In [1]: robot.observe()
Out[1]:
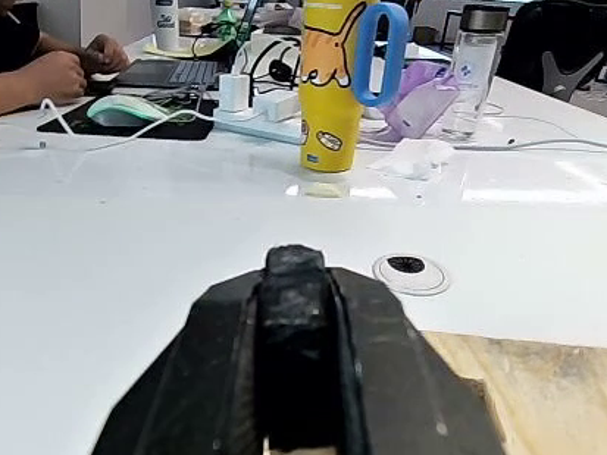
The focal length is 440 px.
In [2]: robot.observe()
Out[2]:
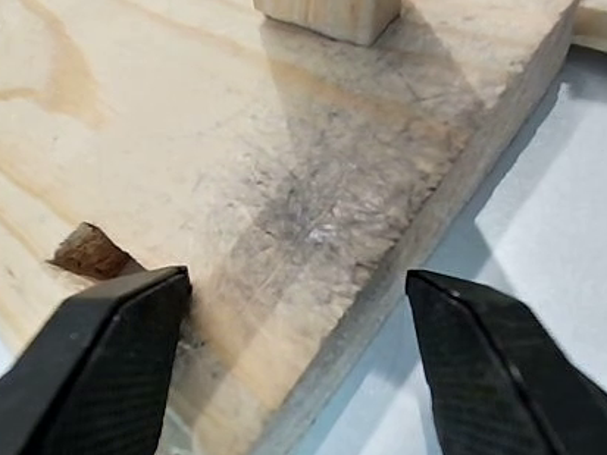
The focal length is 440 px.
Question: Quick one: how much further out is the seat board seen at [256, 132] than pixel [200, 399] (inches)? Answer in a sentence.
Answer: I'd say 1.0 inches.

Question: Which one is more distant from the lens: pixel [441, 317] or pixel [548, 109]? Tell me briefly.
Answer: Pixel [548, 109], I'd say.

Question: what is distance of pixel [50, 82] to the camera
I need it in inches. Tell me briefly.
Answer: About 5.7 inches.

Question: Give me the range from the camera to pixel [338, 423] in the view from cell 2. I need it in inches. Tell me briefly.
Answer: Depth: 4.3 inches.

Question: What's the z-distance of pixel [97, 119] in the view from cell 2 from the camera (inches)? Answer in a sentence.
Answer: I'd estimate 5.1 inches.

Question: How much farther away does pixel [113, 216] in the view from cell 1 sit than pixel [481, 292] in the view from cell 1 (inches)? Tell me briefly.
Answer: Looks like 2.5 inches.

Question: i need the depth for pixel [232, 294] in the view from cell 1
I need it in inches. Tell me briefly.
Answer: Close to 3.2 inches.

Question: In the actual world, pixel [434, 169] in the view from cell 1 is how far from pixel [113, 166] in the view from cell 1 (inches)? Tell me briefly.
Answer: About 13.6 inches apart.

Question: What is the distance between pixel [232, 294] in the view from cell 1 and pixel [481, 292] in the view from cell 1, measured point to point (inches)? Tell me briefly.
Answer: Estimated: 10.1 inches.

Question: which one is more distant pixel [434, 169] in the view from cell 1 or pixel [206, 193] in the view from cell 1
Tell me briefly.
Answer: Pixel [434, 169] in the view from cell 1, by depth.

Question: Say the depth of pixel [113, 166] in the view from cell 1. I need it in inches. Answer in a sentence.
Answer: I'd say 18.1 inches.

